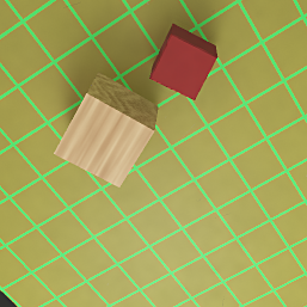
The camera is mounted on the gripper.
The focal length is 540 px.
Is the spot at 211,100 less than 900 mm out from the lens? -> Yes
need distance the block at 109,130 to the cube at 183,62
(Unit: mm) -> 62 mm or so.
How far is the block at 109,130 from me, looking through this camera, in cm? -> Its depth is about 34.3 cm.
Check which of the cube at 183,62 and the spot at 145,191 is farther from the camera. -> The spot at 145,191.
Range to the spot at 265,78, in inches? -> I'd say 14.6 in.
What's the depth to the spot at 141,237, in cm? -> Somewhere near 42.8 cm.
